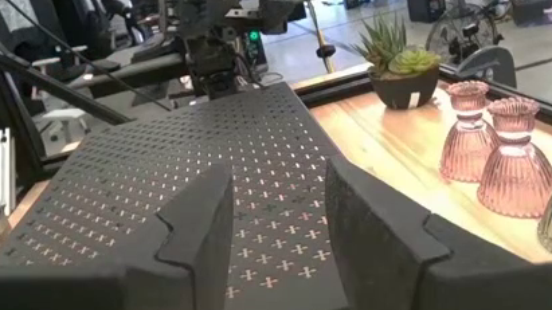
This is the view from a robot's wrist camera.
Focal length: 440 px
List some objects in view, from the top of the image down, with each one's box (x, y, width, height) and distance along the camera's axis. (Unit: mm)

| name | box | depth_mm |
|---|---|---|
| potted succulent plant | [355, 17, 86, 93] | 638 |
| pink glass vase | [441, 81, 57, 102] | 447 |

